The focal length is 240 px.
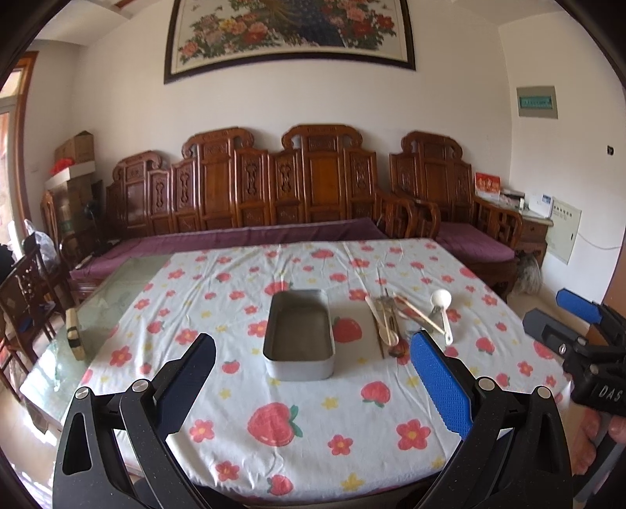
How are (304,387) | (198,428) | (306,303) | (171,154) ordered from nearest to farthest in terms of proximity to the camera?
(198,428)
(304,387)
(306,303)
(171,154)

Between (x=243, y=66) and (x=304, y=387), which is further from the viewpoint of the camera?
(x=243, y=66)

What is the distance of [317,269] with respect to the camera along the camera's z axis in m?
0.73

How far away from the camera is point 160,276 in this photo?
2.353 feet

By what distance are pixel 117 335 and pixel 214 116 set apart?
146.9 centimetres

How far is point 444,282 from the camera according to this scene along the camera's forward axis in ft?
2.11

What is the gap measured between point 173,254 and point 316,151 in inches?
41.32

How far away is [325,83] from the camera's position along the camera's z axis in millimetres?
1248

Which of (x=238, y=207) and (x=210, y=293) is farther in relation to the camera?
(x=238, y=207)

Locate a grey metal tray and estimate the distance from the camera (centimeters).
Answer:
(299,354), 43.5 centimeters

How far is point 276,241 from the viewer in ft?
4.08

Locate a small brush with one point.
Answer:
(72, 333)

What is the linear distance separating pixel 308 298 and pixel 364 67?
5.261 ft

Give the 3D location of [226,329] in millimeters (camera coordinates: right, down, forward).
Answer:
(-191, 140, 496)

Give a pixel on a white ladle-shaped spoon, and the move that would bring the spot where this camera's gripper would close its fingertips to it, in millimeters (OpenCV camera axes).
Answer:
(441, 304), offset (327, 60, 414)

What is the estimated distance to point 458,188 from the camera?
147.9cm

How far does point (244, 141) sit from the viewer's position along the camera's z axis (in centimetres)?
136.3

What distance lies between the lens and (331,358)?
0.36 meters

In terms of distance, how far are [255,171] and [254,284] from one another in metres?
1.02

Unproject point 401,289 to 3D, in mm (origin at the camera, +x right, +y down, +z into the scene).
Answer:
(242, 63, 623)
